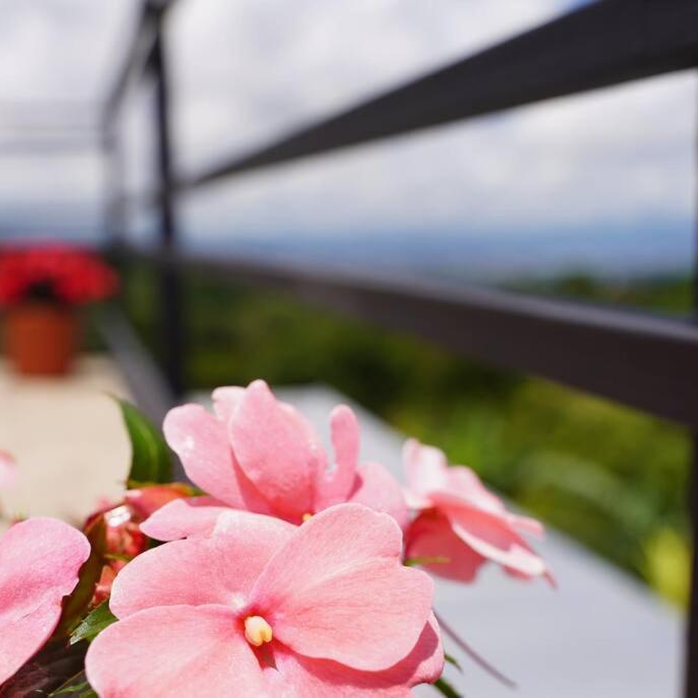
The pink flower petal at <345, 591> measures 0.033 m across.
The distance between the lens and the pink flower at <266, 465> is 0.352 m.
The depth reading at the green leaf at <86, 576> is 0.350 m.
